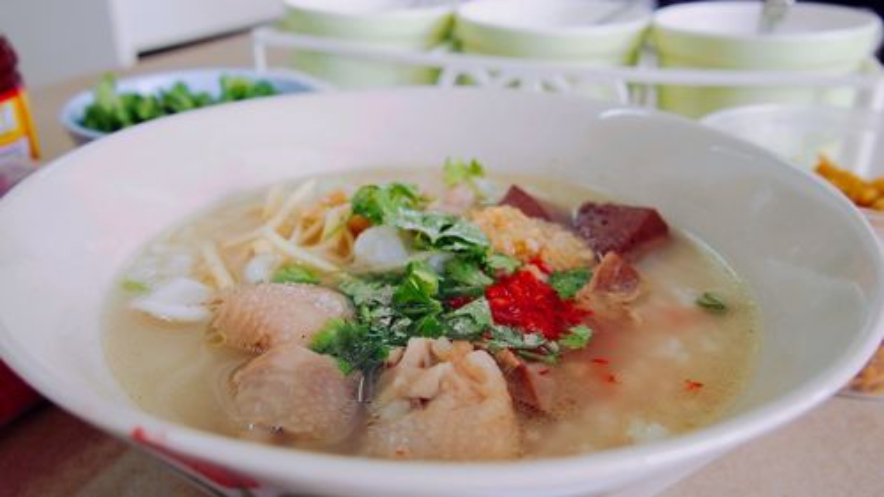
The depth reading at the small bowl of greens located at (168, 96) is 45.6 cm.
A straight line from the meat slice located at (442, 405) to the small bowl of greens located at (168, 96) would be 23.0 cm long.
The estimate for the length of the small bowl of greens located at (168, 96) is 10.0 cm.
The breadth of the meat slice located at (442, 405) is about 3.2 cm.
